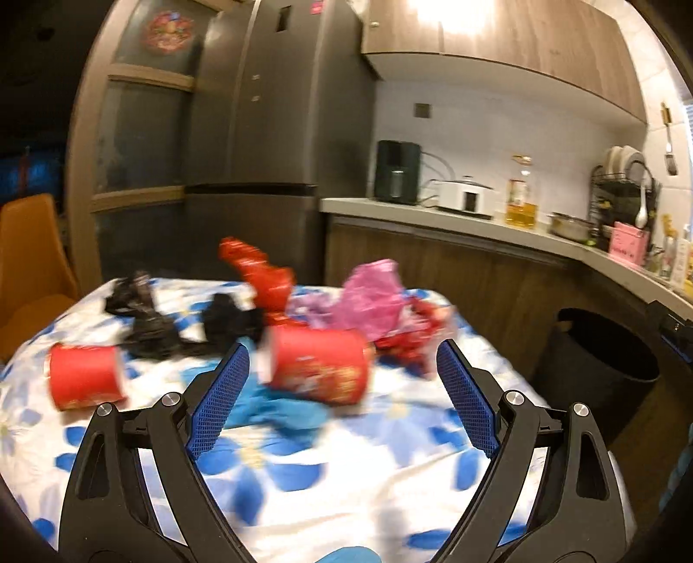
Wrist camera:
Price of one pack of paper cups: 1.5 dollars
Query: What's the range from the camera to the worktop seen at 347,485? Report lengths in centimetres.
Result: about 15.1 cm
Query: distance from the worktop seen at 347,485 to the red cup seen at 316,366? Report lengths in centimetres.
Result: about 10.0 cm
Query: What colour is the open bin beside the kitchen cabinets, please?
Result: Black.
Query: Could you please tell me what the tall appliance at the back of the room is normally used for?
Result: It is normally used for keeping food and drinks cold.
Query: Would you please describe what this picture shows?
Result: A robot gripper is facing a table in a kitchen, with paper cups and crumpled plastic bags lying on a floral tablecloth.
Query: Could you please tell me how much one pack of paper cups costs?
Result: 1.5 dollars.
